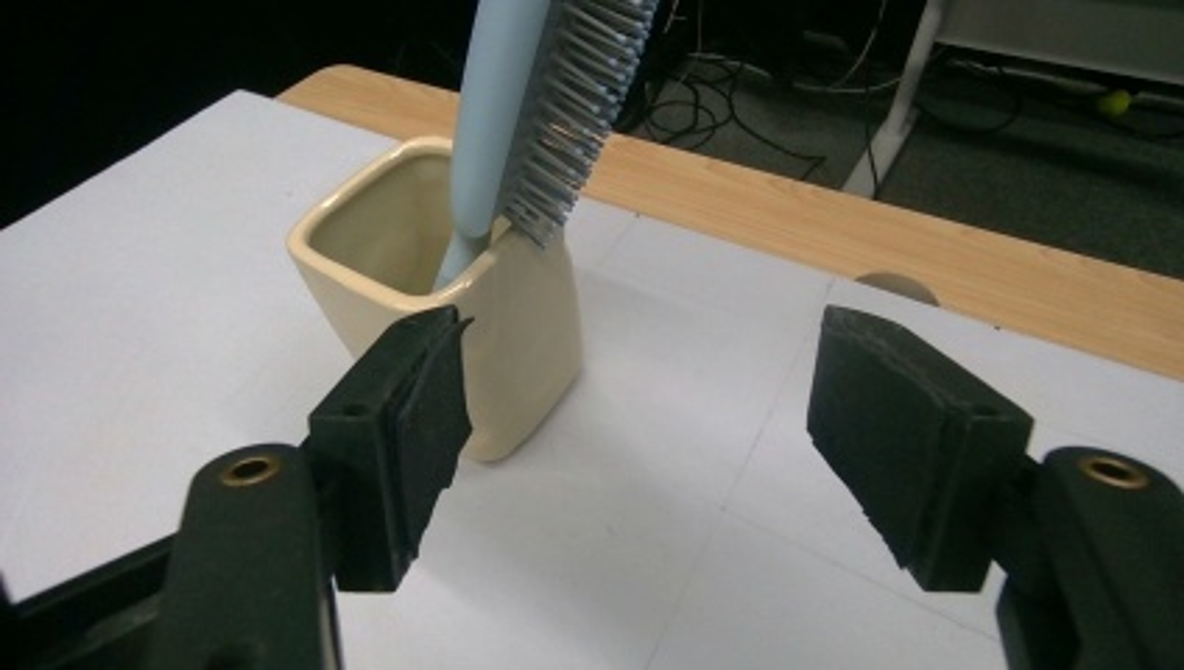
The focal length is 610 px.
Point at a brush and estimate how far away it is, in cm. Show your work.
Pixel: (554, 62)
Endpoints: (459, 127), (599, 155)
Apparent size = sqrt((599 - 459)**2 + (155 - 127)**2) = 143 px
True size ~ 4.2 cm
Distance from the camera = focal length * true size / apparent size = 610 * 4.2 / 143 = 17.9 cm
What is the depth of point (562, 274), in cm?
23.4
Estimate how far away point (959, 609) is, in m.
0.215
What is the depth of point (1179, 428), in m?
0.251
